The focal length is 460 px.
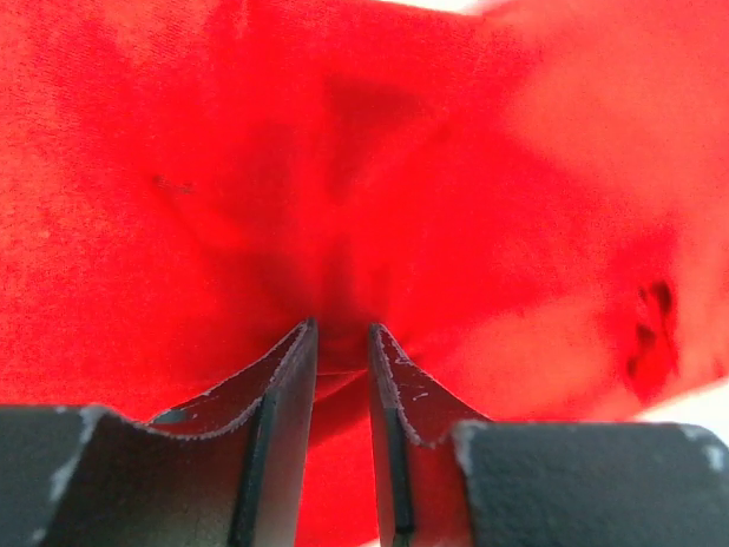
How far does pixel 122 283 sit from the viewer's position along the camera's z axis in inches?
4.72

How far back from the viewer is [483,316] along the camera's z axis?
179 mm

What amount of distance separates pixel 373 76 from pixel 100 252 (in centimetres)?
8.8

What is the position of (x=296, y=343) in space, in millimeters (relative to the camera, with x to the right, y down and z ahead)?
(-17, 18, 118)

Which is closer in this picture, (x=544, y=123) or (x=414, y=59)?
(x=414, y=59)

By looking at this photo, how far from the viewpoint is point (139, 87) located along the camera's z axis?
109 millimetres

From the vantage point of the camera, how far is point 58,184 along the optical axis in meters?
0.11

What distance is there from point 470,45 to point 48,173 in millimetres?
121

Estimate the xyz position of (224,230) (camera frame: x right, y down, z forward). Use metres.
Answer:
(-0.038, -0.012, 0.126)

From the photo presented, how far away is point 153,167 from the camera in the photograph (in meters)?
0.12

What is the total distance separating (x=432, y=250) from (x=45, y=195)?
0.11m

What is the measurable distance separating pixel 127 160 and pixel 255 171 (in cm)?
3.1

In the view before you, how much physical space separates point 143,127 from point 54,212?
1.16 inches

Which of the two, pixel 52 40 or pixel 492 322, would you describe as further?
pixel 492 322

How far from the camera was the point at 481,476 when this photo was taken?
1.22 inches

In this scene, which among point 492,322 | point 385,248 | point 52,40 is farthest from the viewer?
point 492,322

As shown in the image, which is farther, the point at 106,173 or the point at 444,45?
the point at 444,45

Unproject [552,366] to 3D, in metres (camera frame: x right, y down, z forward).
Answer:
(0.080, 0.040, 0.197)

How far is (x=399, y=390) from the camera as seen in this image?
90 millimetres

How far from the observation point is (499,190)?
0.540ft

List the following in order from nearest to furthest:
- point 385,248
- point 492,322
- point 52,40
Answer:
point 52,40, point 385,248, point 492,322

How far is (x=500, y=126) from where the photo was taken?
0.16 metres

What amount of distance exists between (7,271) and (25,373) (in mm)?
27
